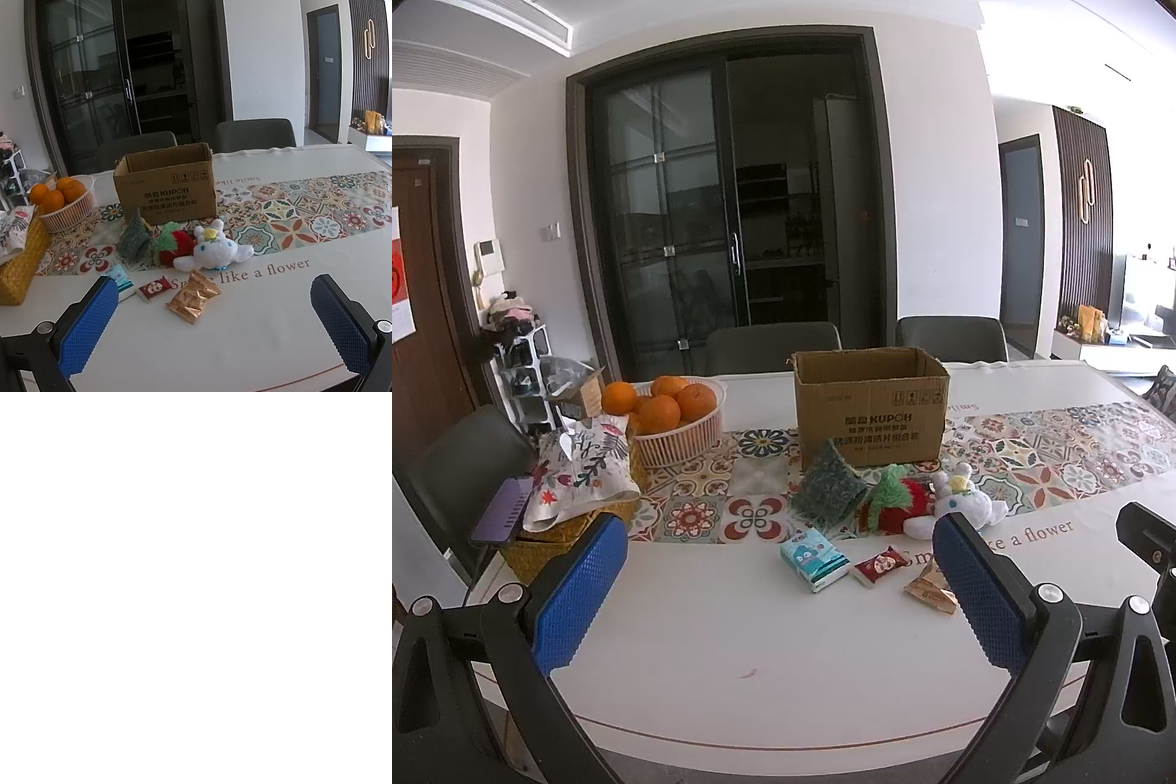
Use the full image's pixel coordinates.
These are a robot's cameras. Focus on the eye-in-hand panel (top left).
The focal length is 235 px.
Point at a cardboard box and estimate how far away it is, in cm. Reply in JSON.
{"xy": [168, 185], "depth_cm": 52.7}
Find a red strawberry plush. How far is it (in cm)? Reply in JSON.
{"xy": [178, 246], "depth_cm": 45.0}
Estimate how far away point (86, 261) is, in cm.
49.3
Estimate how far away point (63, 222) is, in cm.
58.7
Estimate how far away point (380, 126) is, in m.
2.224
